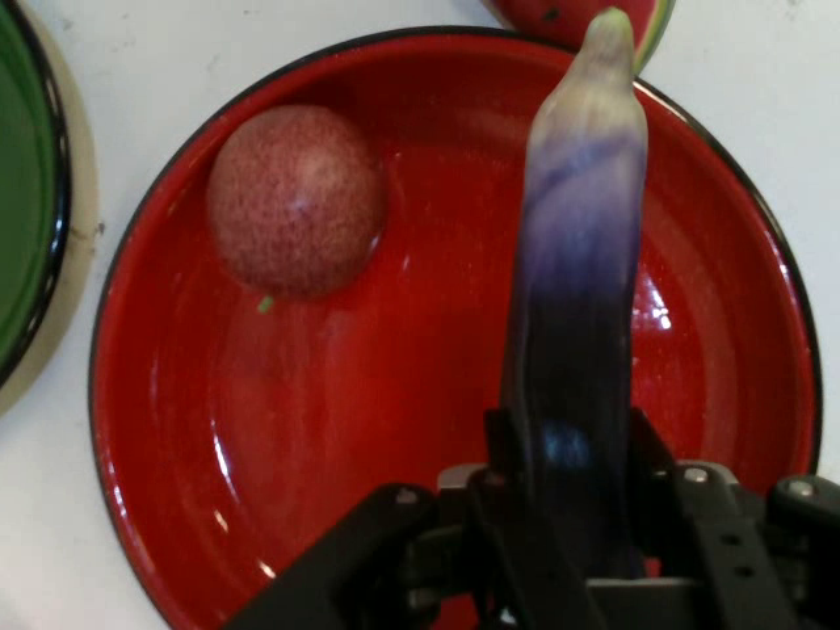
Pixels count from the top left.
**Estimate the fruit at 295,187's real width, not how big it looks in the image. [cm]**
approximately 5.9 centimeters

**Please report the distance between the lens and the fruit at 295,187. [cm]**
approximately 25.6 centimeters

